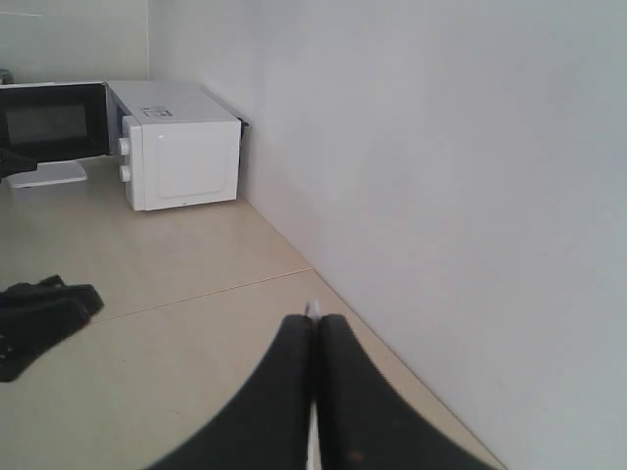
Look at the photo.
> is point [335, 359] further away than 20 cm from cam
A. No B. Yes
A
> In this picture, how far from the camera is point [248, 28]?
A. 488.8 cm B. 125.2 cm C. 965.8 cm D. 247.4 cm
B
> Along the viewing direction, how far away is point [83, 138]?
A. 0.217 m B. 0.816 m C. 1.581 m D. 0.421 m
C
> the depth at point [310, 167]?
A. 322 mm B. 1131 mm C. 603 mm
B
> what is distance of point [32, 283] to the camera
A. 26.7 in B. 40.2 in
B
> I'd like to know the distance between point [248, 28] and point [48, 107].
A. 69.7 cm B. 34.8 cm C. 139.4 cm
A
